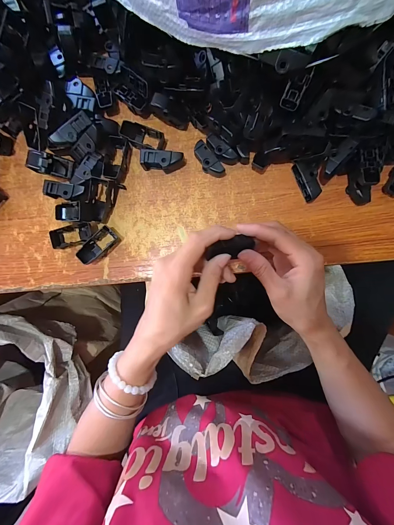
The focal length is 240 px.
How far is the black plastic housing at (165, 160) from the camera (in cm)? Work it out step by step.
Opposite edges: (139, 159), (185, 163)
True span ≈ 5.5 cm
Span in the image = sqrt((185 - 139)^2 + (163 - 159)^2) = 46 px
Distance = focal length * true span / span in the image = 240 * 5.5 / 46 = 28.7 cm
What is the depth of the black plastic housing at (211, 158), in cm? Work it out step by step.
Opposite edges: (196, 142), (222, 177)
True span ≈ 5.2 cm
Span in the image = sqrt((222 - 196)^2 + (177 - 142)^2) = 44 px
Distance = focal length * true span / span in the image = 240 * 5.2 / 44 = 28.4 cm
